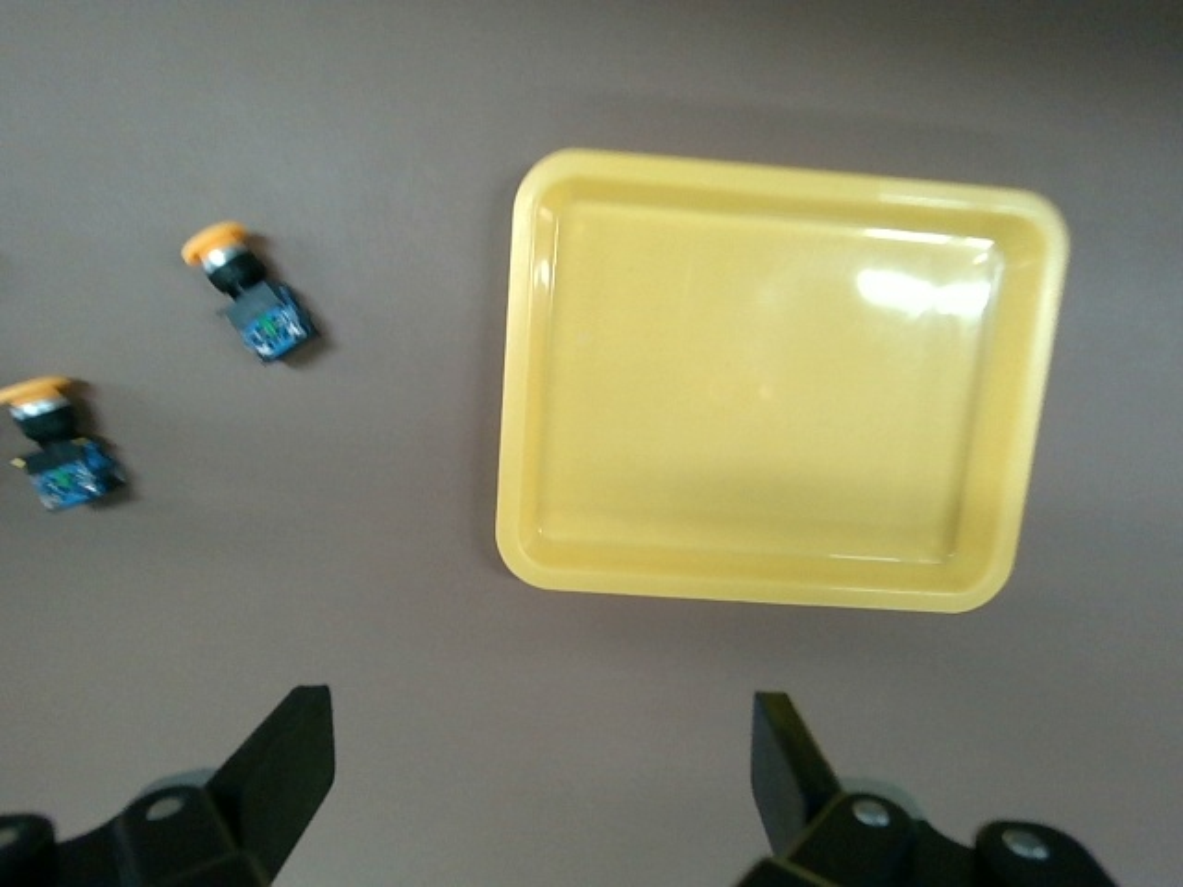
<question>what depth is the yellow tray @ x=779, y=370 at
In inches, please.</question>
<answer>18.1 in</answer>
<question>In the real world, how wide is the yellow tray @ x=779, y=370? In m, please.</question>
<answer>0.333 m</answer>
